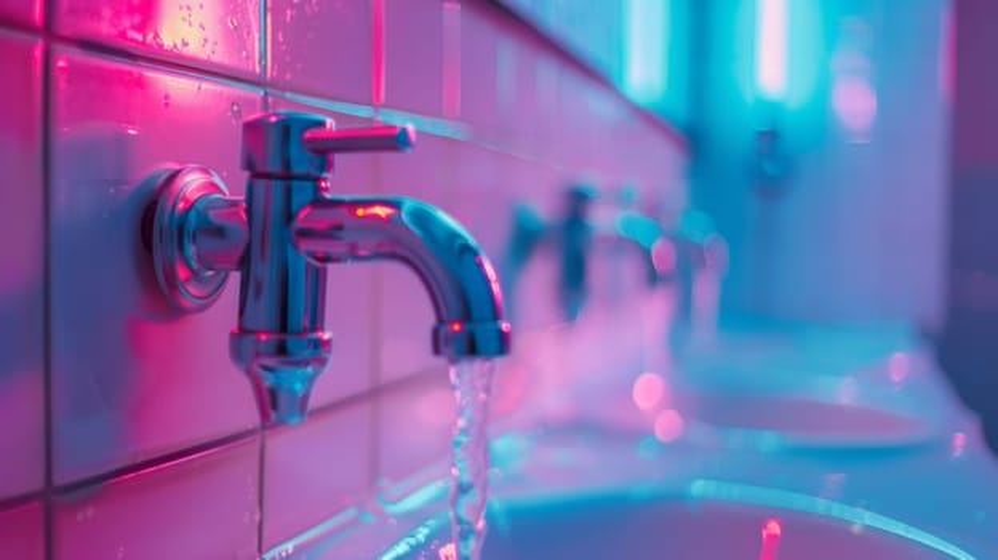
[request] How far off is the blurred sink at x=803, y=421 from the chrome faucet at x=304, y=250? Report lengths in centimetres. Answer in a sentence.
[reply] The straight-line distance between the chrome faucet at x=304, y=250 and the blurred sink at x=803, y=421 is 79.7 centimeters.
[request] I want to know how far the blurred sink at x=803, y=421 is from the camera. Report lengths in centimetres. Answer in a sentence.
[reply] The camera sees the blurred sink at x=803, y=421 at a depth of 128.2 centimeters.
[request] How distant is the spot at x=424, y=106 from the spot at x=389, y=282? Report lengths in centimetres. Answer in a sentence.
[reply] The distance separating the spot at x=389, y=282 and the spot at x=424, y=106 is roughly 10.2 centimeters.
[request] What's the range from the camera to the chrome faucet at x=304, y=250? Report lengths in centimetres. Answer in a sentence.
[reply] The camera is separated from the chrome faucet at x=304, y=250 by 56.8 centimeters.
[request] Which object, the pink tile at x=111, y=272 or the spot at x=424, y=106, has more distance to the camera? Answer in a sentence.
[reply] Depth comparison of the pink tile at x=111, y=272 and the spot at x=424, y=106: the farther is the spot at x=424, y=106.
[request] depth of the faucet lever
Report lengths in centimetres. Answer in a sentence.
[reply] Seen from the camera, the faucet lever lies at a depth of 54.3 centimeters.
